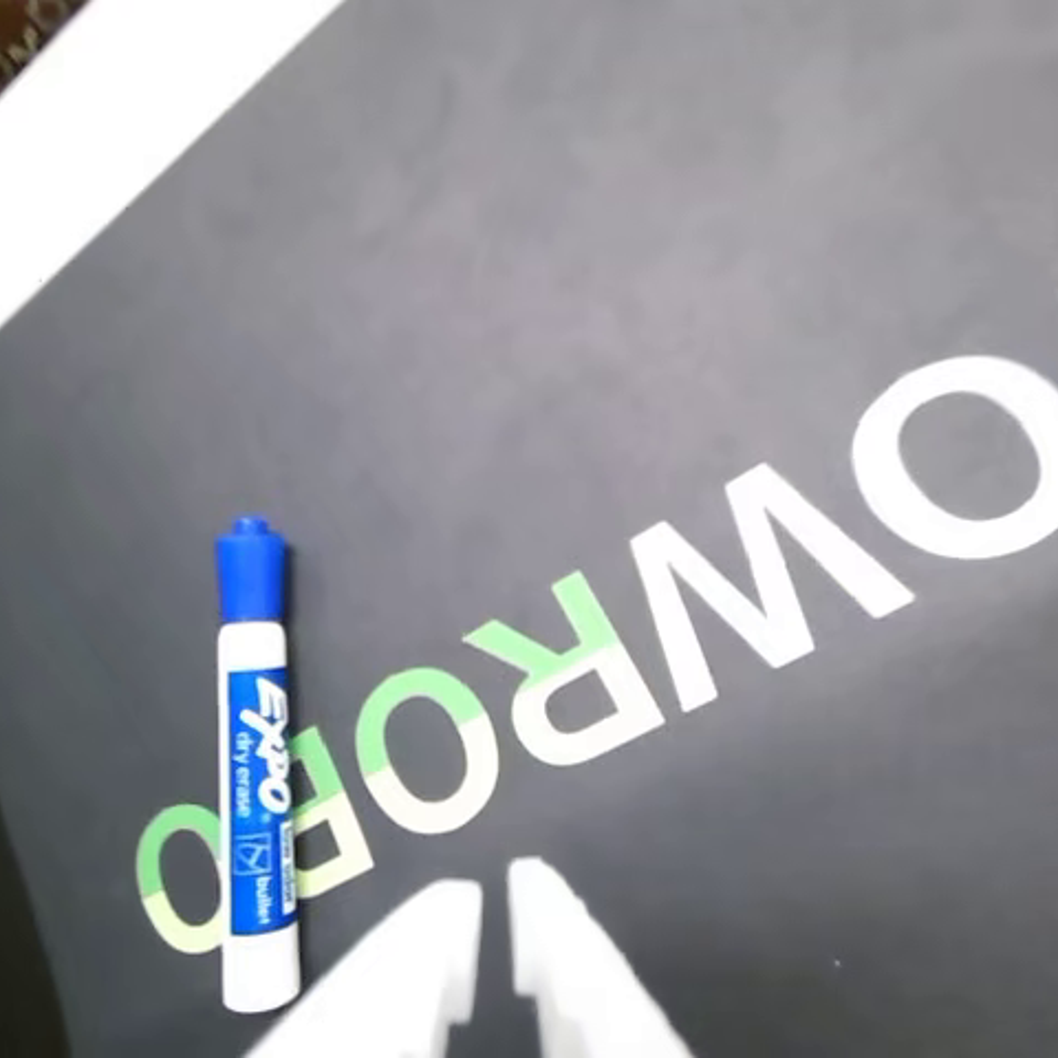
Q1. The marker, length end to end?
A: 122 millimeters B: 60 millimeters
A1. A

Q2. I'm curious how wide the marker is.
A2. 16 millimeters

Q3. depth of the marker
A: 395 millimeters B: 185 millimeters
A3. B

